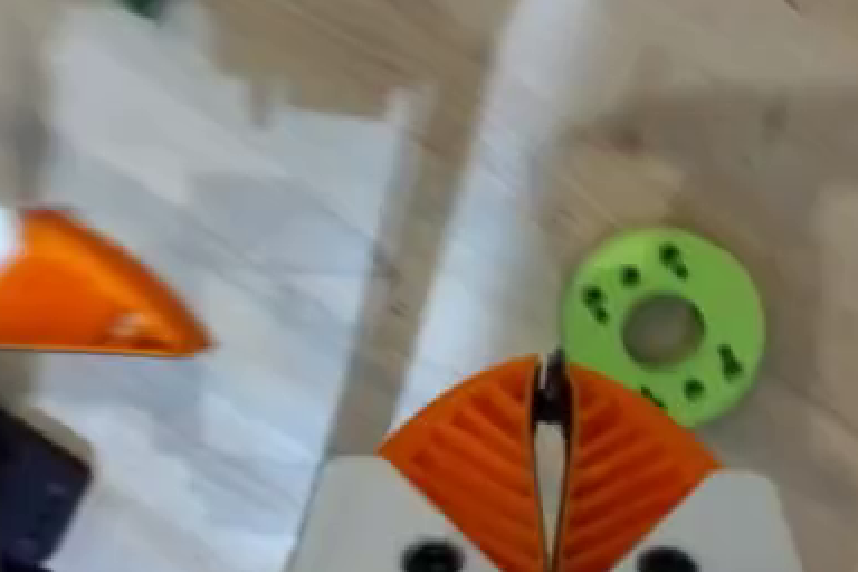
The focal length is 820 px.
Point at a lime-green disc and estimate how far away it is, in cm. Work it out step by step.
Location: (658, 262)
Edge pixels: (579, 266), (755, 367)
Apparent size = √((755 - 579)² + (367 - 266)²) = 203 px
Actual size ≈ 9.0 cm
Distance = focal length × actual size / apparent size = 820 × 9.0 / 203 = 36.4 cm
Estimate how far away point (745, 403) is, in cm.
38.4
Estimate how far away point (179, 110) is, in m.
0.376
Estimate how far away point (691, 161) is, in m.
0.357
